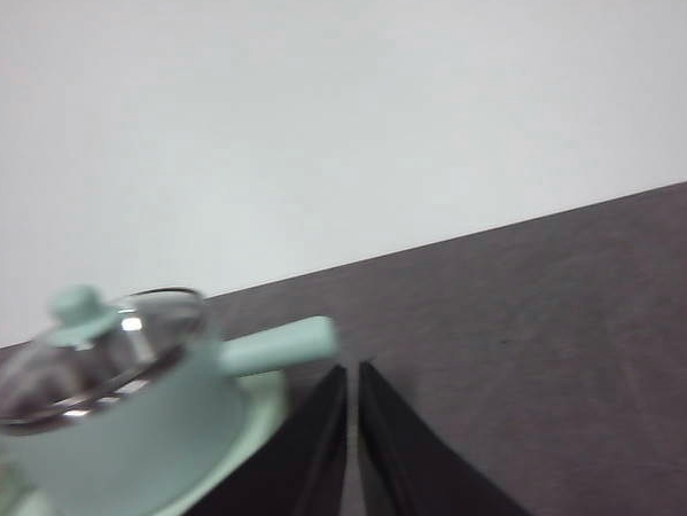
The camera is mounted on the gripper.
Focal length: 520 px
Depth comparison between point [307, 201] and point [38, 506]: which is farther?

point [307, 201]

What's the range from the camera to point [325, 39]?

67.7 cm

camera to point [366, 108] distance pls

70.6 cm

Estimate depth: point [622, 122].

68.9 cm

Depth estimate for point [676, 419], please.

35.1 cm

